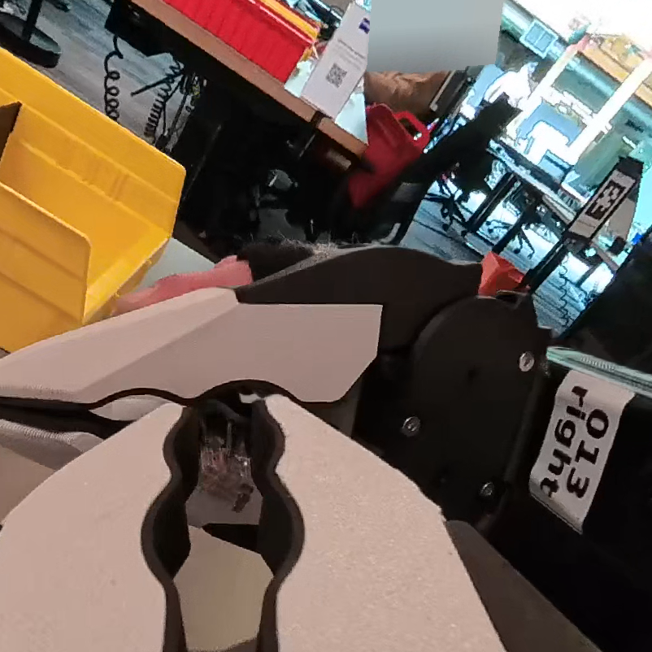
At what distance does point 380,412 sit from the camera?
0.608 ft

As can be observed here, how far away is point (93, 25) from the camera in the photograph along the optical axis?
4903 mm

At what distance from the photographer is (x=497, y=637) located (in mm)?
74

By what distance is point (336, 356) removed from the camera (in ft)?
0.553

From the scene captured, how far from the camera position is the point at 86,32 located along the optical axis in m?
4.683
